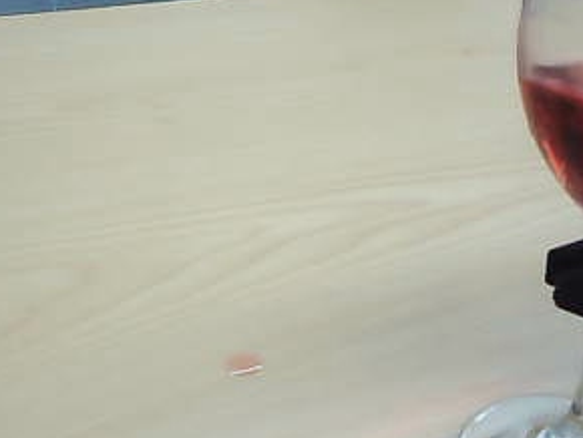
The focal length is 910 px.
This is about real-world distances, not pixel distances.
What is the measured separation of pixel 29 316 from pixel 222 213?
0.397ft

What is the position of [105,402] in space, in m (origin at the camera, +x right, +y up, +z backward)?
(-0.069, -0.068, -0.334)

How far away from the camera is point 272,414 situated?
0.335m

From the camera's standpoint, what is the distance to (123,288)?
15.73 inches

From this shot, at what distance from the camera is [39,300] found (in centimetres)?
38.8

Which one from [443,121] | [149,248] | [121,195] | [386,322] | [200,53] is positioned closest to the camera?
[386,322]

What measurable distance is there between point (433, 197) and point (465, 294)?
0.091 m

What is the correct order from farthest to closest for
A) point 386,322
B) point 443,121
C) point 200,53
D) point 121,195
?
point 200,53, point 443,121, point 121,195, point 386,322

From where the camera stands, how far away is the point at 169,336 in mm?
371

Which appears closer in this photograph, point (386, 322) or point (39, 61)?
point (386, 322)

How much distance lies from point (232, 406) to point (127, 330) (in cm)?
6.3

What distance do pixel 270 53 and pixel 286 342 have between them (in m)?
0.349

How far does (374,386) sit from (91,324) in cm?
11.9

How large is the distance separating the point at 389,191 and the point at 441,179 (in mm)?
35

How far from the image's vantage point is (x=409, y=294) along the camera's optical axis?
0.410m

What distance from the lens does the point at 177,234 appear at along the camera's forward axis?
443mm

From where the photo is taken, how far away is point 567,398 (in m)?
0.354

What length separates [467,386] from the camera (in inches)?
14.04

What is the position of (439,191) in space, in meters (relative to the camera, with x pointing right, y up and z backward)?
(0.080, 0.015, -0.499)

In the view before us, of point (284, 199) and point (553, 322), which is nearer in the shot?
point (553, 322)

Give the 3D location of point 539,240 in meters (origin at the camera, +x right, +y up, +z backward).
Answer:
(0.123, -0.011, -0.459)

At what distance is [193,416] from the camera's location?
0.331 m

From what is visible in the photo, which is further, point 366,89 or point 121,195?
point 366,89
